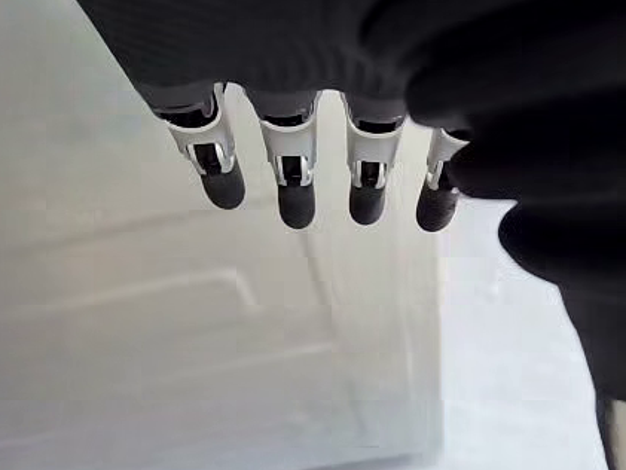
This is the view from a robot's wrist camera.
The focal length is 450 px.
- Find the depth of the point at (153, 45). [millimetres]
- approximately 83 mm
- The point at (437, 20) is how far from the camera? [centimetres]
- approximately 5.8 cm
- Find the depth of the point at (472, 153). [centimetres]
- approximately 6.6 cm
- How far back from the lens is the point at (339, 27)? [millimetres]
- approximately 69 mm
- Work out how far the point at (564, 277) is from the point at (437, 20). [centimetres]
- approximately 3.7 cm
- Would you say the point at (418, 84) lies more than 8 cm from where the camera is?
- nope
